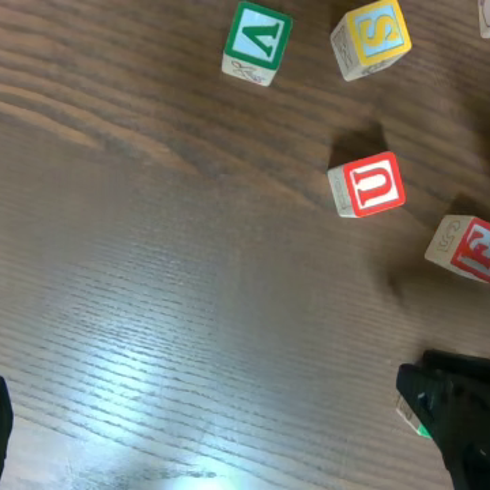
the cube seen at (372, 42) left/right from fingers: 8 centimeters to the right
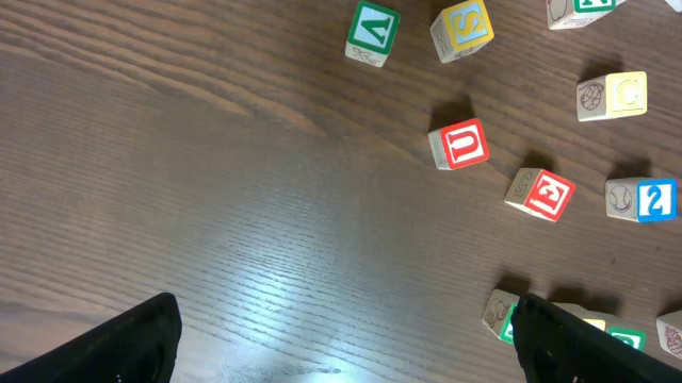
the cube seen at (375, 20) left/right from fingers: 2 centimeters to the right
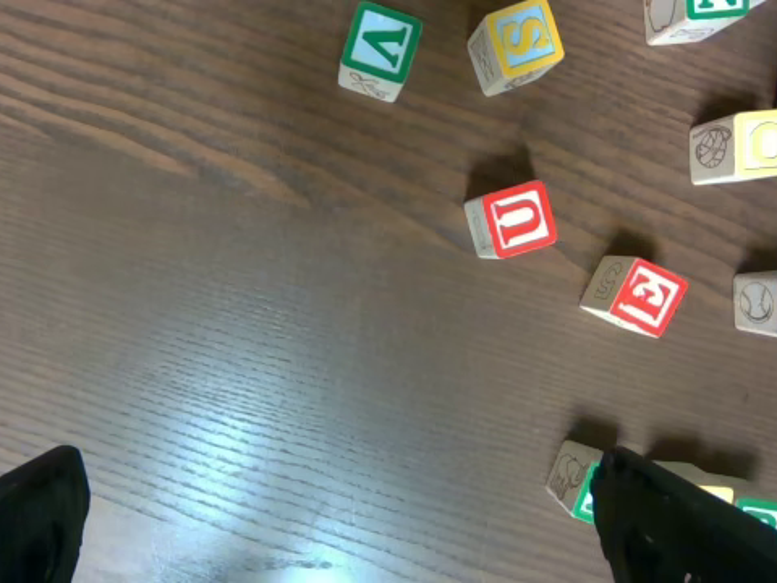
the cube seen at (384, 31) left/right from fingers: 2 centimeters to the right
